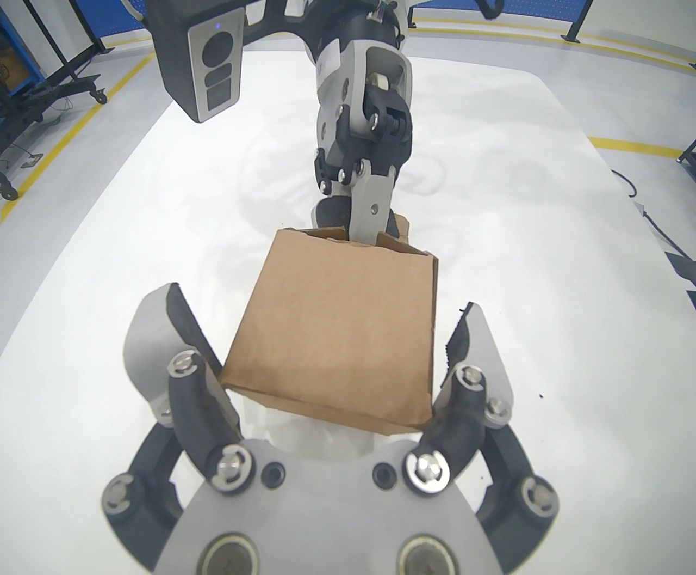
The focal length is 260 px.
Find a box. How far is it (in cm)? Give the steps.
Pixel: (337, 330)
Endpoints: (248, 302), (432, 346)
Size in pixels = √((432 - 248)² + (346 - 302)²) = 189 px
Actual size ≈ 7.8 cm
Distance = focal length × actual size / size in pixels = 260 × 7.8 / 189 = 10.7 cm
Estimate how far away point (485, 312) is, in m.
0.199
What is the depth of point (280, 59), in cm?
43.4
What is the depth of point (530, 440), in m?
0.154
